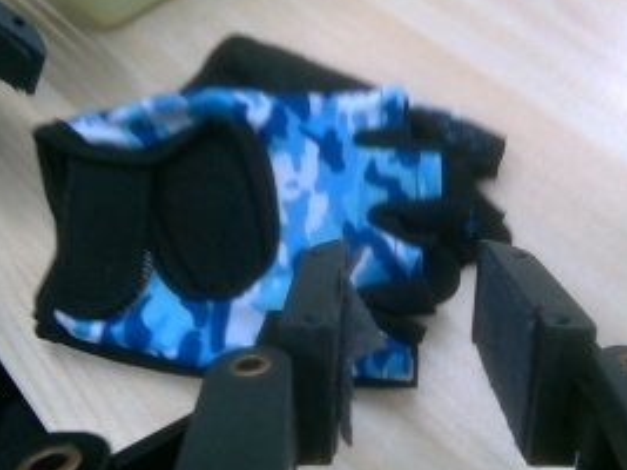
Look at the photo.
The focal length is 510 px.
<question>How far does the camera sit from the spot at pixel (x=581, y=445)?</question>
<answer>0.07m</answer>
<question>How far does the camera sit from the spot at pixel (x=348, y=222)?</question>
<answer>0.14m</answer>
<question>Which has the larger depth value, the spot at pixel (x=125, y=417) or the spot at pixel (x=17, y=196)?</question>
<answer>the spot at pixel (x=17, y=196)</answer>
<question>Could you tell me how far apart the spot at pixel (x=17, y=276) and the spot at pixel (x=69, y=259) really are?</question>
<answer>0.03m</answer>
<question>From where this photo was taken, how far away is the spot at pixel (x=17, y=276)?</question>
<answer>0.17m</answer>
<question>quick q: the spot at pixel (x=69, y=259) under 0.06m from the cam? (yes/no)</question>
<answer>no</answer>
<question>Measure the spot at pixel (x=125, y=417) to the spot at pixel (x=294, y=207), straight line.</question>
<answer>0.07m</answer>
